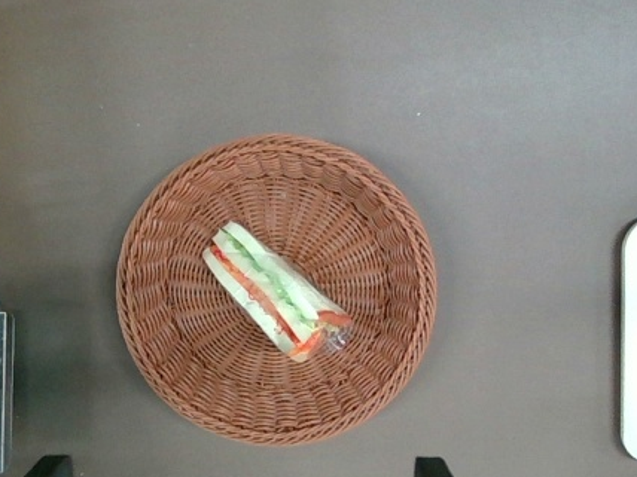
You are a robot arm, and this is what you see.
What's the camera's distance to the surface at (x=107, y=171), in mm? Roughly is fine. Maybe 557 mm.
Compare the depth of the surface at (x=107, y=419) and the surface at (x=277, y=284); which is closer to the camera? Should be the surface at (x=277, y=284).
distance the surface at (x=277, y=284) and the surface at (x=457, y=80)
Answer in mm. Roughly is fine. Around 258 mm, point to point.
